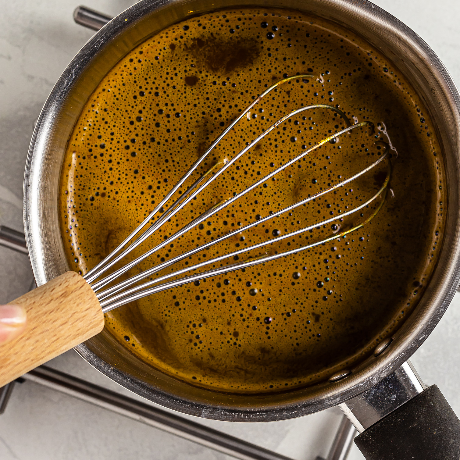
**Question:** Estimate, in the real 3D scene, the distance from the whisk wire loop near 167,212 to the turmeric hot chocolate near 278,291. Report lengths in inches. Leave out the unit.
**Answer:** 2.0

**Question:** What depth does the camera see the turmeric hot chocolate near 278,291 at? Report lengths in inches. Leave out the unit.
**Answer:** 12.5

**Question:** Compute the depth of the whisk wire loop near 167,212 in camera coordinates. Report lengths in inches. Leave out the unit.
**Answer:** 12.3

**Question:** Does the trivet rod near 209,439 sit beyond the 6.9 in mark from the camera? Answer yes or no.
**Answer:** yes

